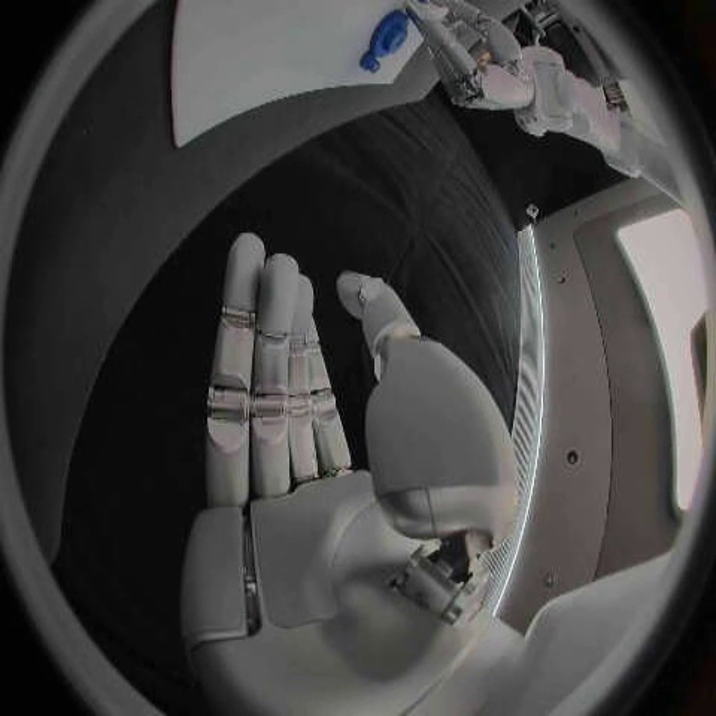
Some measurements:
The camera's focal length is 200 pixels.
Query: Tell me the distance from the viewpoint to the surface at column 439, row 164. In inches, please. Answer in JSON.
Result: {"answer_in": 49.9}
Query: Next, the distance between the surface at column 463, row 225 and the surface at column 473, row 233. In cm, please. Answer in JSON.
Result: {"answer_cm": 19.0}
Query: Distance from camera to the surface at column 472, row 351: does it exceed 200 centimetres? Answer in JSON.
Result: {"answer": false}
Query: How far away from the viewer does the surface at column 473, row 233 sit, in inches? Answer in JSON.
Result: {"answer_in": 54.8}
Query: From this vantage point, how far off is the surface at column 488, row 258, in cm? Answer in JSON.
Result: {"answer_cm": 149.3}
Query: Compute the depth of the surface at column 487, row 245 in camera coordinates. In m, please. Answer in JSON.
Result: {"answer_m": 1.532}
